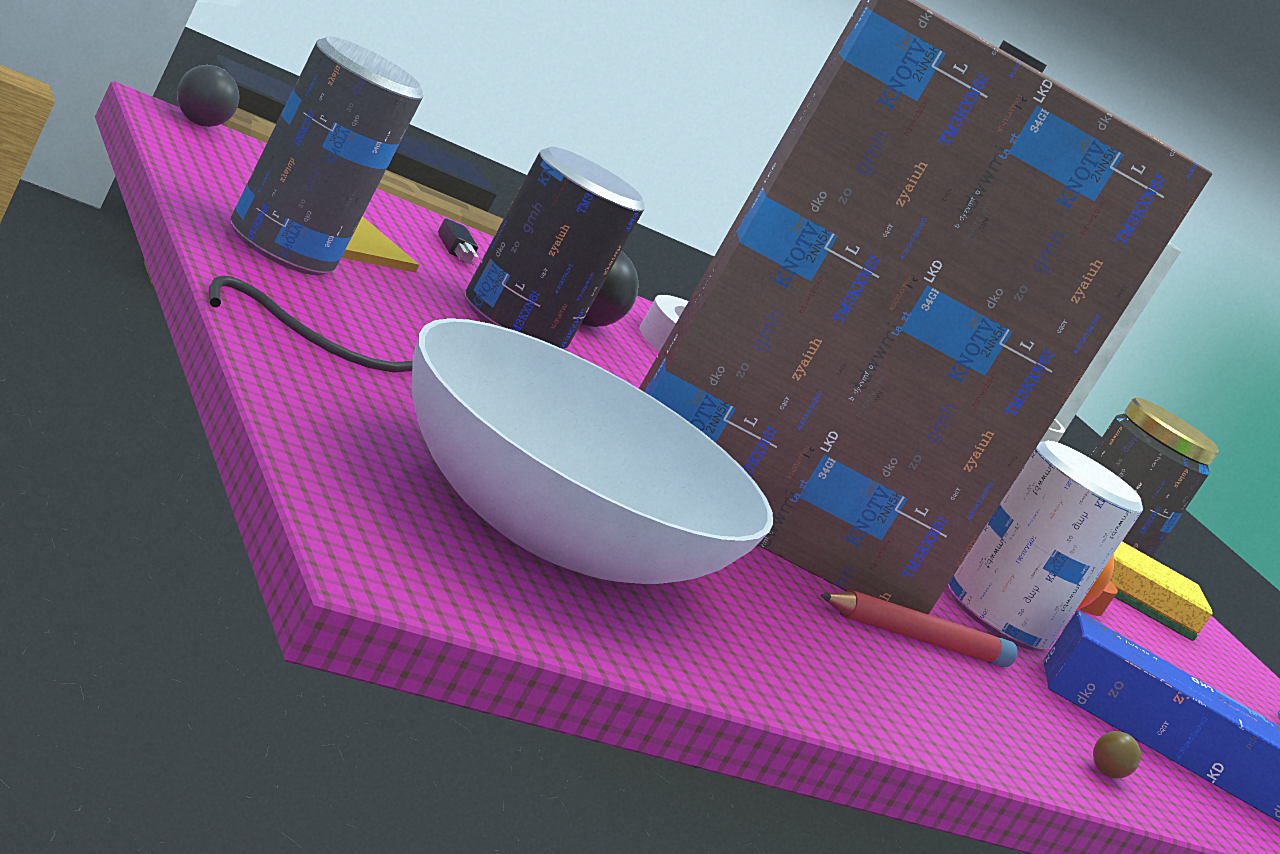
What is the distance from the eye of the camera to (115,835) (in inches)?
79.81

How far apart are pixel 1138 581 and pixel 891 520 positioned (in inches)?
15.28

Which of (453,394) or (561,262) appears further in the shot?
(561,262)

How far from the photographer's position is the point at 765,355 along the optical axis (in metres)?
1.039

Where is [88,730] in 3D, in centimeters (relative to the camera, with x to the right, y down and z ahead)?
(-62.4, 34.4, 217.3)

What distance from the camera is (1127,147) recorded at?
3.291 feet

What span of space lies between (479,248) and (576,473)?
0.396 m

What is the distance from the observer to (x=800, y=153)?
1.005m

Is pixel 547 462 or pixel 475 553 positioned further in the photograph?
pixel 547 462

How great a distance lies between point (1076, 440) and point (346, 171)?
616.9 centimetres

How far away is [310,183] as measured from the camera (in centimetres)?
106.4

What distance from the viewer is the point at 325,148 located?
105.8cm

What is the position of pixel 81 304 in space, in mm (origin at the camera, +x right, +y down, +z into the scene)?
(-956, -210, 3284)

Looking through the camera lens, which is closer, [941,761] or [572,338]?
[941,761]

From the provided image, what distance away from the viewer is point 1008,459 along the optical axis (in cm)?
105.6

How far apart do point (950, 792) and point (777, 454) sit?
0.737ft

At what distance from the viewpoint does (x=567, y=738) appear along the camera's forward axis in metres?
2.767
